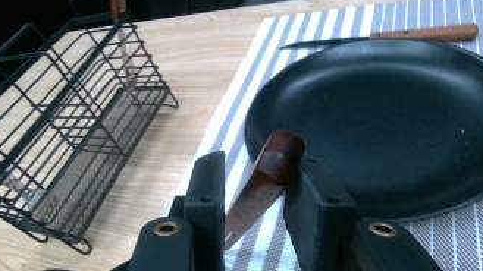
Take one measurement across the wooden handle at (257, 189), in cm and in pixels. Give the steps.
Actual span ≈ 1.1 cm
Edge pixels: (245, 183), (275, 199)
Span in pixels = √((275 − 245)² + (199 − 183)²) = 34 px
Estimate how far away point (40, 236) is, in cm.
33.2
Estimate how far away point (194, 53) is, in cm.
47.9
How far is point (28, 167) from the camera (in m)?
0.40
